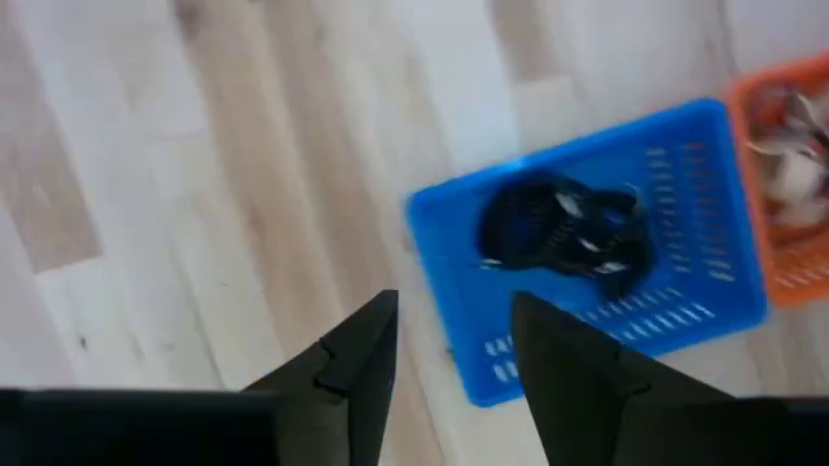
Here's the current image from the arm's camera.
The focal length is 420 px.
I want to touch the blue basket at <666, 154>. How should I move, in my own frame? No need to be exact. Say it as you would aloud.
right one hundred twenty-six millimetres, up seventeen millimetres and forward one hundred thirty-four millimetres

If I'm looking through this camera, how far away is the orange basket at <793, 250>? No need to be exact. Say it as you would aloud.
two hundred thirty-nine millimetres

can u tell if the orange basket at <793, 250> is left or right of gripper
right

